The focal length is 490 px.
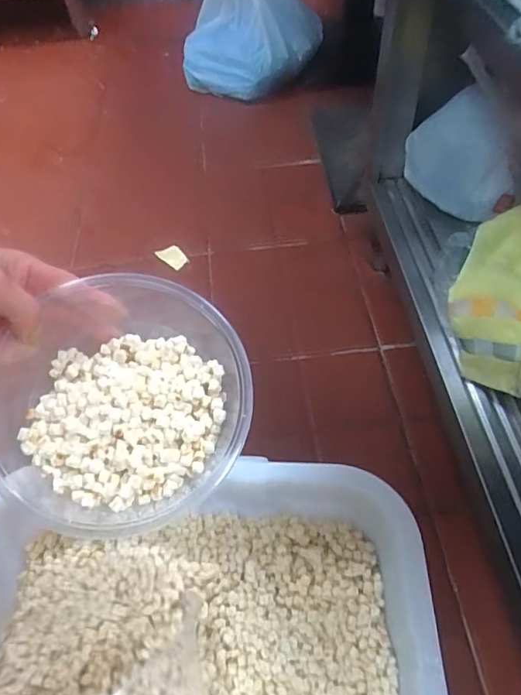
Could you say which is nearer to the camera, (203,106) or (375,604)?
(375,604)

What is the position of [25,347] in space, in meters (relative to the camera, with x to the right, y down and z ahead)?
(-0.159, 0.000, 0.330)

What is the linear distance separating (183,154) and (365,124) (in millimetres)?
521

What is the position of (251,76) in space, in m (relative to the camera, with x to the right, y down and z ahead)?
(-0.026, -0.749, 1.350)

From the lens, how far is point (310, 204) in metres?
1.163

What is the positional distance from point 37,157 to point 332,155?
0.852 m

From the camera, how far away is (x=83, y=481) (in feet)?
1.005

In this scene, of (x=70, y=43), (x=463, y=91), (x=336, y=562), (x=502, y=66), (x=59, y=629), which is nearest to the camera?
(x=59, y=629)

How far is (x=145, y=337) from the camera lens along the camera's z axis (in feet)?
1.238

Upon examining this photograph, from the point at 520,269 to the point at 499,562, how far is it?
38.3cm

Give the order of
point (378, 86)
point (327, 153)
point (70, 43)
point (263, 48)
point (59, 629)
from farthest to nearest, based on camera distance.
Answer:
1. point (70, 43)
2. point (263, 48)
3. point (327, 153)
4. point (378, 86)
5. point (59, 629)

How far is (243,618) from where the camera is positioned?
0.421 m

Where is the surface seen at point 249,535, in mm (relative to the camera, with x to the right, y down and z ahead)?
(-11, 183, 474)

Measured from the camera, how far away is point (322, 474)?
42.4cm

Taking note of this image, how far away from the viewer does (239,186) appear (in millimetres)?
1258

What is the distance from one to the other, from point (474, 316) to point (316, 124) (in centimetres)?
86.7

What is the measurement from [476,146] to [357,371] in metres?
0.398

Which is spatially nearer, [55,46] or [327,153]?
[327,153]

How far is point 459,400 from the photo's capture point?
627mm

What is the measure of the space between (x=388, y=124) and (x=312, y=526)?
88.3 cm

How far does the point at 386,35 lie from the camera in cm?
99.6

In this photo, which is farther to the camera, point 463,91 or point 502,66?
point 463,91

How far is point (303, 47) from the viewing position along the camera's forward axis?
1448 mm
